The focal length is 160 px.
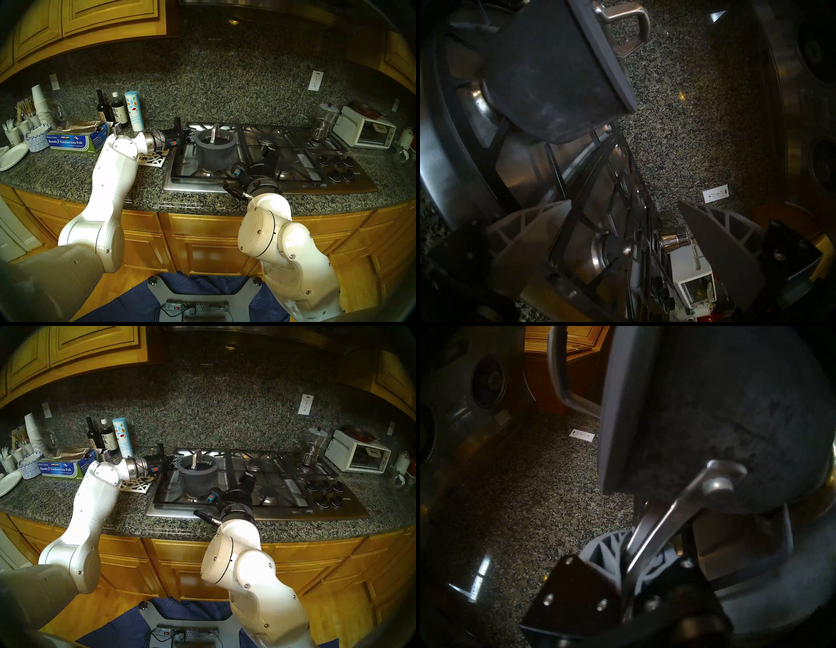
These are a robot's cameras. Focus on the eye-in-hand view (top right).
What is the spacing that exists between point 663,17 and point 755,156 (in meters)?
0.629

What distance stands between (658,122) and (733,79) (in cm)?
30.2

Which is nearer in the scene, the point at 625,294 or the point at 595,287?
the point at 595,287

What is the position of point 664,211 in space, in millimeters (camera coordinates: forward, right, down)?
(748, 188, 248)

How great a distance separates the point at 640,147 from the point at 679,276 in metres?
0.599

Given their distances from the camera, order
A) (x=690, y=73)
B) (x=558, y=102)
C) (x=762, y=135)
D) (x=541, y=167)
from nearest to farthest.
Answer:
(x=558, y=102), (x=541, y=167), (x=690, y=73), (x=762, y=135)

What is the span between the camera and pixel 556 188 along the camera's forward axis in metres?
0.177

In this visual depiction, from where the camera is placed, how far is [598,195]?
0.265 metres

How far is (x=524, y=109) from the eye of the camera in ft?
0.440

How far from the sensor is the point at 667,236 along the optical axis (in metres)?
0.571

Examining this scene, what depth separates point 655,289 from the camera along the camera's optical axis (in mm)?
374

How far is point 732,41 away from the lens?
1.445ft

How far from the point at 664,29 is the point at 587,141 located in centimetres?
47.2

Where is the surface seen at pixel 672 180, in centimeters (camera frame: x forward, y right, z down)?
(67.8, 20.3, 9.2)

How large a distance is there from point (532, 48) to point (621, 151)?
39.1cm

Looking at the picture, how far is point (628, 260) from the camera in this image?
11.55 inches

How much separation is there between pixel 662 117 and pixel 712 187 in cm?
38.0

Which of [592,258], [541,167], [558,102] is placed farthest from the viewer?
[592,258]

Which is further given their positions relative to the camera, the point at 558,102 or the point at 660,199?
the point at 660,199

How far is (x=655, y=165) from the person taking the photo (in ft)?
2.166

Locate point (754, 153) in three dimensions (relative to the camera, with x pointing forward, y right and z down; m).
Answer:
(0.583, 0.528, -0.023)

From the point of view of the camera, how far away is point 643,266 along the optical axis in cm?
36.4

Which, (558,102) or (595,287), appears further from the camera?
(595,287)
